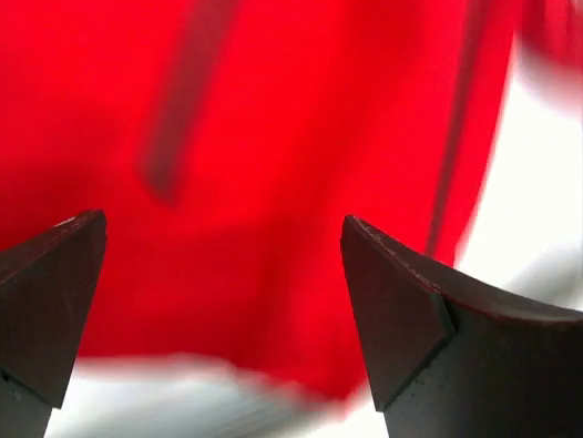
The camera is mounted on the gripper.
(1) What left-right shift would put the TCP in line with the dark pocket zipper @ x=194, y=72? Reply in plain English.
Solution: It's 0.7 inches to the left.
(2) The dark pocket zipper @ x=194, y=72 — how far ahead of the fingertips along the approach axis? Reply in plain English.
Solution: Around 4.4 inches to go.
